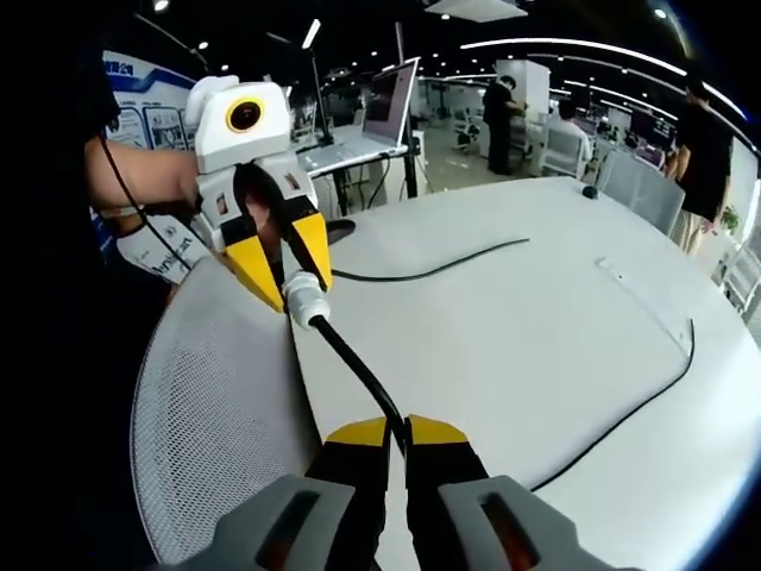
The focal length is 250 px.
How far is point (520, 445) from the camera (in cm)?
20.4
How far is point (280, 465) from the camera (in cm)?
20.3
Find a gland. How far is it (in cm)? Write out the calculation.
Position in the image: (303, 297)
Edge pixels: (287, 306), (325, 293)
Apparent span = √((325 − 287)² + (306 − 293)²) = 40 px
Real span ≈ 2.1 cm
Depth = focal length × real span / apparent span = 250 × 2.1 / 40 = 13.1 cm
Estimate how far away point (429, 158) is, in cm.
378.5
